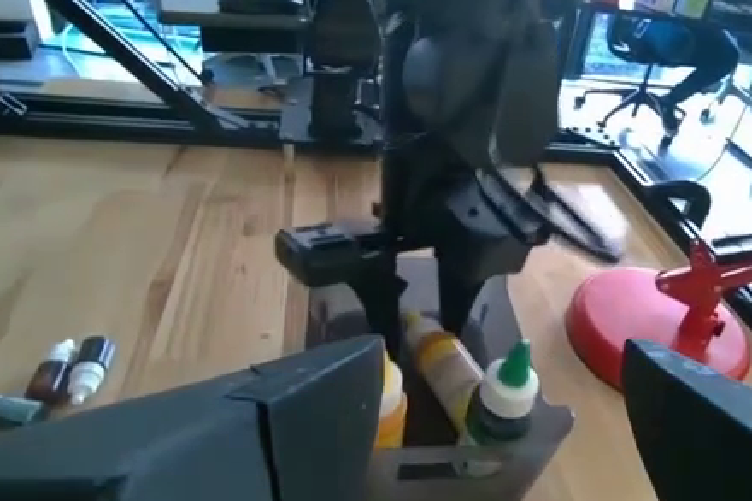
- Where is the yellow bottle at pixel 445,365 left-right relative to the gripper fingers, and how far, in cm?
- Left by 1.8 centimeters
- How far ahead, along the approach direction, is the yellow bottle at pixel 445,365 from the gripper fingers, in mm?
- 179 millimeters
